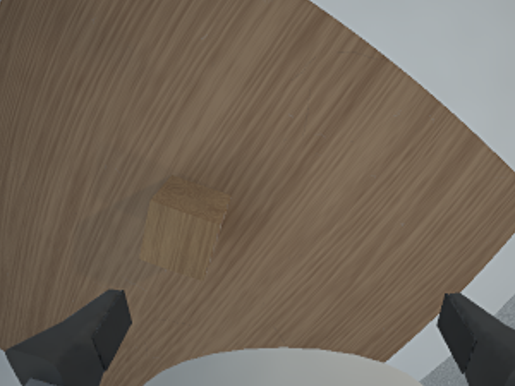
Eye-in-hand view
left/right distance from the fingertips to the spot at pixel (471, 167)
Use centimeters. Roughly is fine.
right: 12 centimeters
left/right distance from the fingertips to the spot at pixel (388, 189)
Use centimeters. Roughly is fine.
right: 6 centimeters
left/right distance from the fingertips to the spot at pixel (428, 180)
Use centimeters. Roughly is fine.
right: 9 centimeters
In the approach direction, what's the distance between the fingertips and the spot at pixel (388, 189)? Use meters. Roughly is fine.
approximately 0.12 meters
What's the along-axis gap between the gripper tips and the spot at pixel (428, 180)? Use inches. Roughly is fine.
approximately 5 inches
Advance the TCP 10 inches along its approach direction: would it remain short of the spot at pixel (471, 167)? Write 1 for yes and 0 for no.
0
